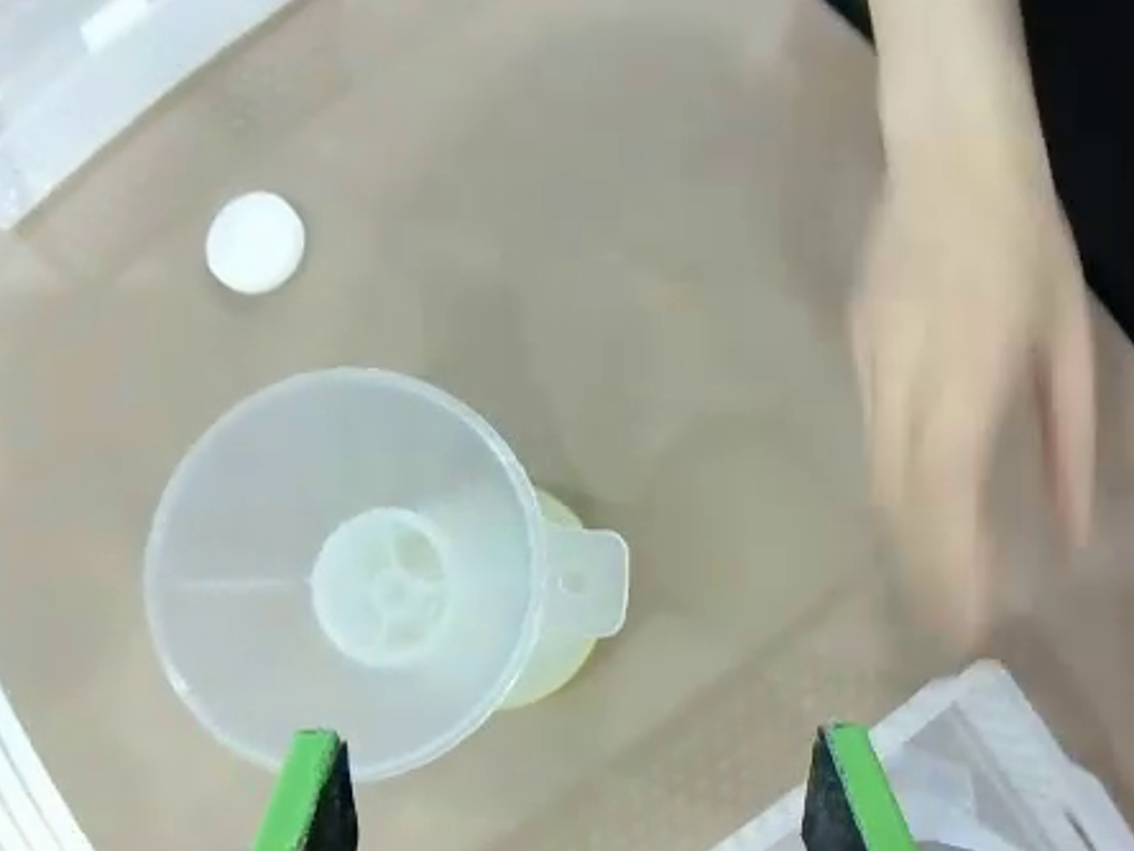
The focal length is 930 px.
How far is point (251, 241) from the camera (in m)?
0.461
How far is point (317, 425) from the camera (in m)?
0.233
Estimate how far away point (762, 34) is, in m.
0.441
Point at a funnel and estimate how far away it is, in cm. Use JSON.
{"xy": [366, 578], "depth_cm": 26.9}
